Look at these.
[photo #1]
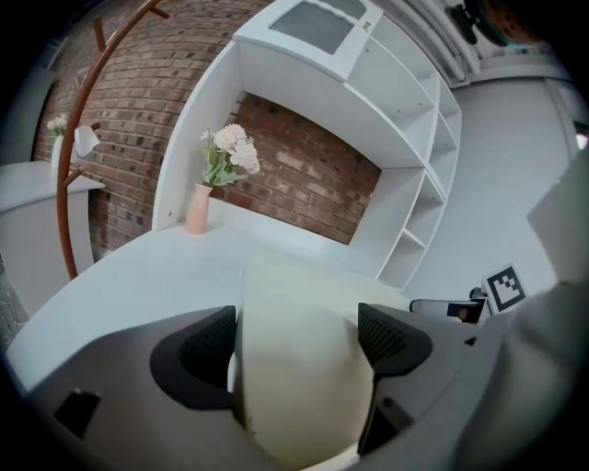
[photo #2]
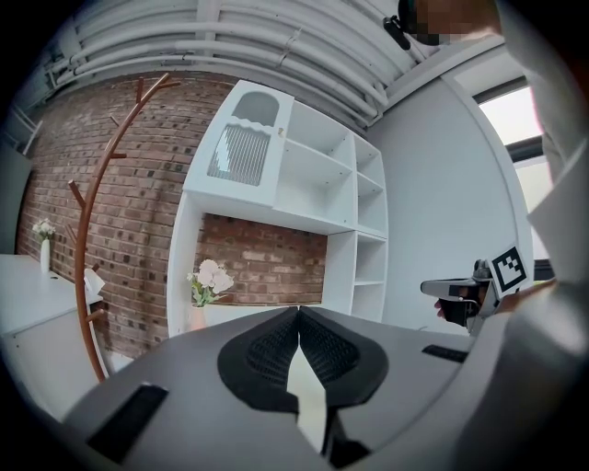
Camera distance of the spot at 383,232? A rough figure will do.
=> About 30 inches from the camera.
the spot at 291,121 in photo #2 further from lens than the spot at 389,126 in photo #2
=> No
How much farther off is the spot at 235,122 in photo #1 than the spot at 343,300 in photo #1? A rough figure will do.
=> The spot at 235,122 in photo #1 sits 13 inches further back.
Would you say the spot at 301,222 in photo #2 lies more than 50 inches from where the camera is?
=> No
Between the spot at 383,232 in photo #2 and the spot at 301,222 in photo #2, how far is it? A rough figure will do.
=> Just about 21 inches.
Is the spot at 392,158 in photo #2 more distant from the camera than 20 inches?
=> Yes
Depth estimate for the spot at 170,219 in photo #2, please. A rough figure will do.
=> Somewhere near 23 inches.
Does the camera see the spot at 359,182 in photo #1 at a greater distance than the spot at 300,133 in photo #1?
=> Yes
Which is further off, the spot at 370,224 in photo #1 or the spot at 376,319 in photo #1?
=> The spot at 370,224 in photo #1 sits farther back.
